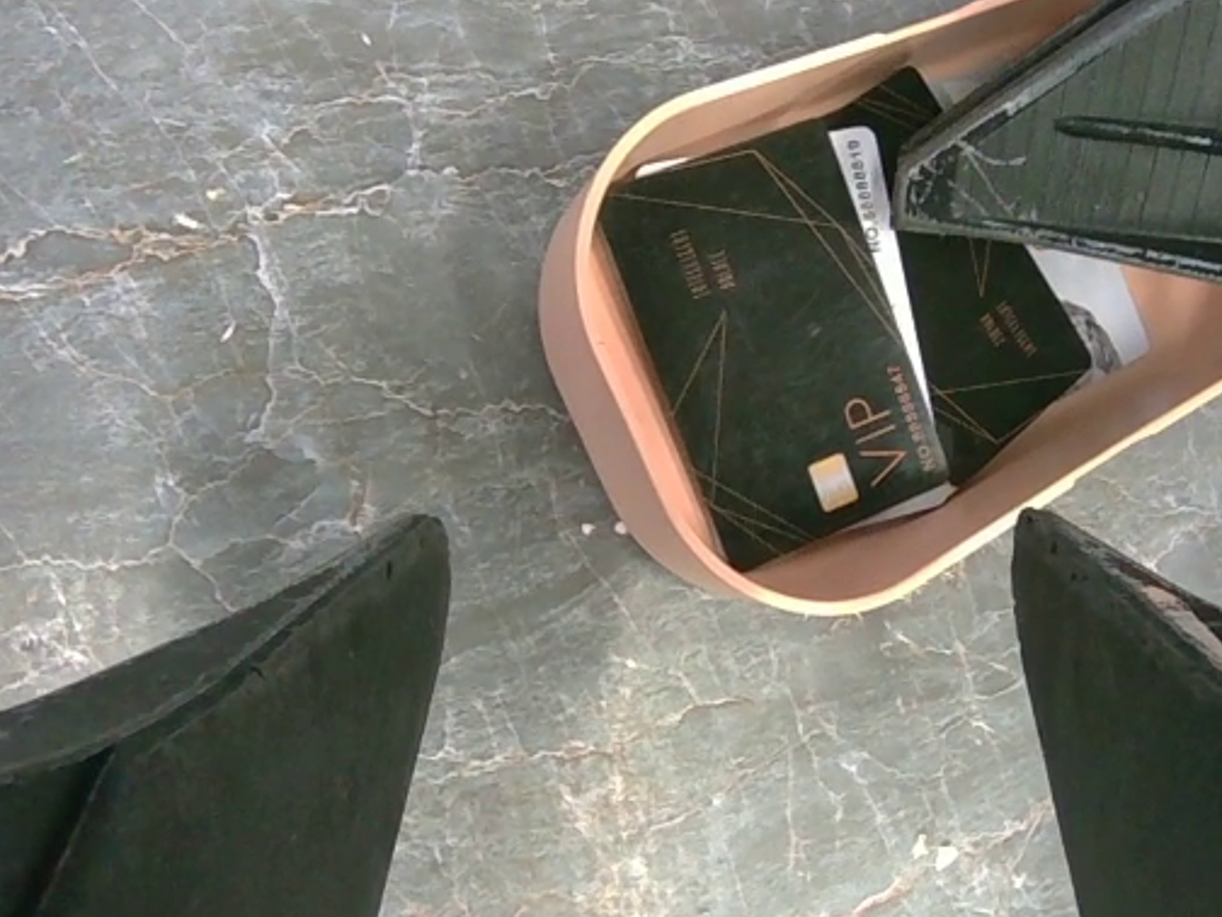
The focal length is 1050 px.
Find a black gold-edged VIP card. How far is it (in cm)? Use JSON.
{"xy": [796, 399], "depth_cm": 22.5}
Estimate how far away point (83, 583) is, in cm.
18.2
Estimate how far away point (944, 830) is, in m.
0.246
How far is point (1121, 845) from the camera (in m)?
0.106
